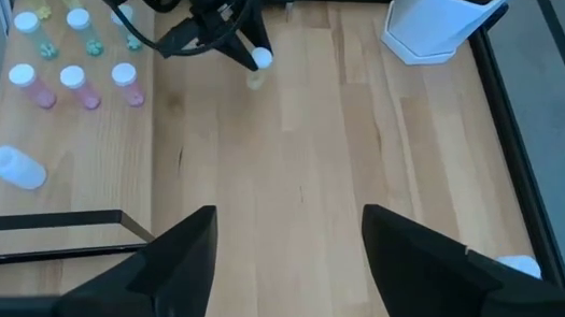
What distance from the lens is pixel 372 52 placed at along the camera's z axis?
0.587m

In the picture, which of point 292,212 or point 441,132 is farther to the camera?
point 441,132

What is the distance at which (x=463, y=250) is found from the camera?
0.076 meters

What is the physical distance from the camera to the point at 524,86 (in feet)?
5.486

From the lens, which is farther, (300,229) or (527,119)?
(527,119)

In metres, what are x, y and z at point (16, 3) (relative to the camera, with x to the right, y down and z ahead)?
(-0.370, -0.216, 0.455)

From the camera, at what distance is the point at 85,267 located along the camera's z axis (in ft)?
1.324

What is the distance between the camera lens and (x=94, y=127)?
1.385 feet

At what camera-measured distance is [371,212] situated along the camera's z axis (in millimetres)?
103

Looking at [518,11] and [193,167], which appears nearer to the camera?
[193,167]

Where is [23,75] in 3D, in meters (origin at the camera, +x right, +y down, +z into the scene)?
(-0.292, -0.093, 0.368)

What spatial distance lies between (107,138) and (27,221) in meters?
0.188

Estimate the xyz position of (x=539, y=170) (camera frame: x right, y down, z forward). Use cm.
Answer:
(107.1, 5.0, 152.0)

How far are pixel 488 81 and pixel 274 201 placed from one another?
0.405 meters

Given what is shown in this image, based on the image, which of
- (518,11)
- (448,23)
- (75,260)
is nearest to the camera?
(75,260)

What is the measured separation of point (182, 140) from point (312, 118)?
193mm

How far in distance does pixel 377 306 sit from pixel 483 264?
41.4 centimetres

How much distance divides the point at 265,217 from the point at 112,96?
0.844 ft

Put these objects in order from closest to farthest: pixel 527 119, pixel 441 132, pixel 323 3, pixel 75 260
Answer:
pixel 75 260, pixel 441 132, pixel 323 3, pixel 527 119

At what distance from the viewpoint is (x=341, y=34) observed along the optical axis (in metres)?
0.591

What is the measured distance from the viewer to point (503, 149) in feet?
1.815

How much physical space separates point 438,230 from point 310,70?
0.985 ft

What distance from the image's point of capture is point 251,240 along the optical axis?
17.64 inches
